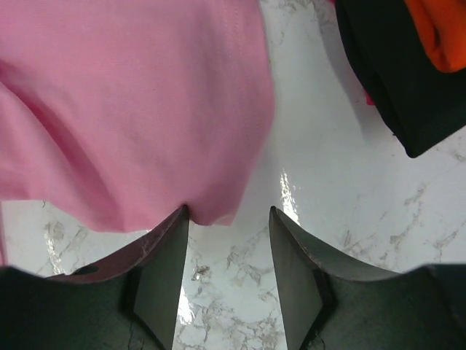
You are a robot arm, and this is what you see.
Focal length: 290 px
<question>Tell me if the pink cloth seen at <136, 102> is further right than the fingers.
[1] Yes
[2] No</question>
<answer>2</answer>
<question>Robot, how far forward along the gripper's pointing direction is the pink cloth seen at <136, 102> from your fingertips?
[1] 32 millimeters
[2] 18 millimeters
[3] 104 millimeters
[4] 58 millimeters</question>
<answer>4</answer>
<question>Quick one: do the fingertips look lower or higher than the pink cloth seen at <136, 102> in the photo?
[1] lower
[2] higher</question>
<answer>1</answer>
